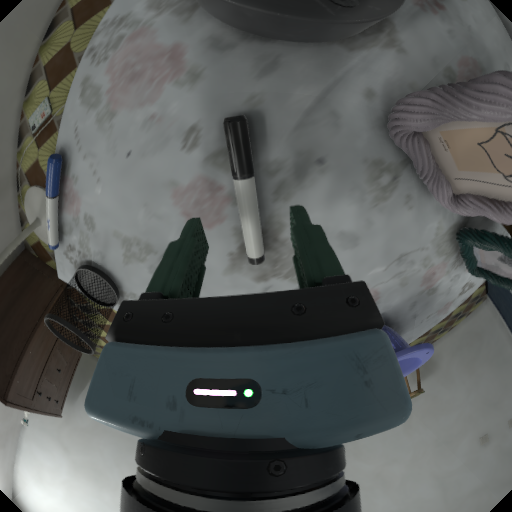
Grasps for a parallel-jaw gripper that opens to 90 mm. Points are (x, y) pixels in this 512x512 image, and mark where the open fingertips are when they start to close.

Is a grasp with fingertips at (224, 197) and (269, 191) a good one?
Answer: Yes

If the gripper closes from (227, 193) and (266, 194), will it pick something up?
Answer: Yes

